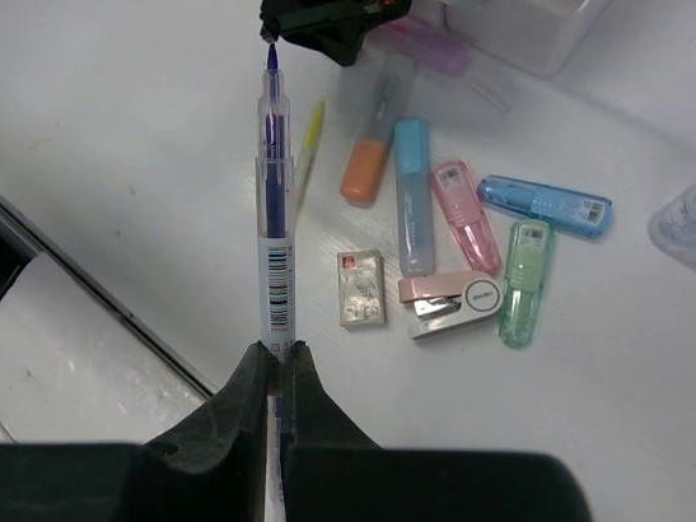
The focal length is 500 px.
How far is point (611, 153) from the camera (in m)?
0.335
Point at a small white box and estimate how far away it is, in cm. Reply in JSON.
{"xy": [533, 28], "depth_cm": 31.4}
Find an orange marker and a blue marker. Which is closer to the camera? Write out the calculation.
Orange marker: at (367, 164), depth ≈ 36.8 cm
Blue marker: at (575, 213), depth ≈ 32.4 cm
Compare the depths: 32.4 < 36.8
Answer: blue marker
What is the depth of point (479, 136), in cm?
36.3
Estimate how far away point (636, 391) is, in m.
0.311
